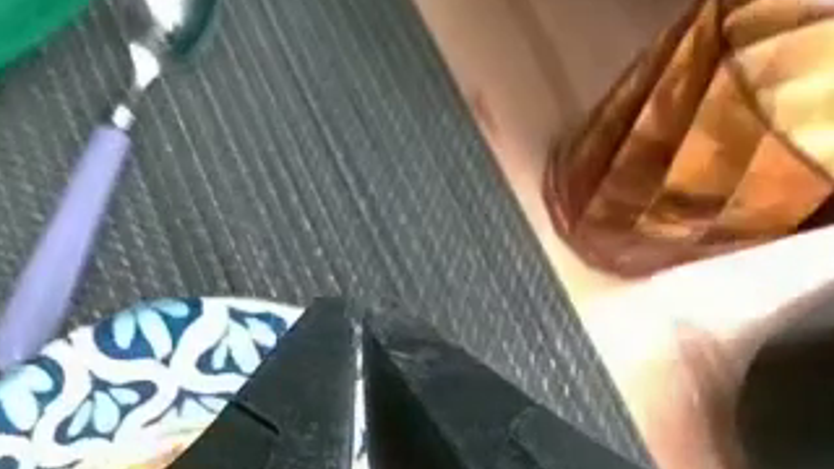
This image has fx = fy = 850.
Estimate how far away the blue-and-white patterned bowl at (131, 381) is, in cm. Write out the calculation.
Real size ~ 3.3 cm
Opposite edges: (53, 341), (114, 448)
Size in the image = sqrt((114 - 53)**2 + (448 - 341)**2) = 123 px
Distance from the camera = focal length * real size / size in the image = 850 * 3.3 / 123 = 22.8 cm
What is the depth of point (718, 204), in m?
0.257
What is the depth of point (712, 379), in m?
0.307
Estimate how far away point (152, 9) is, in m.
0.316
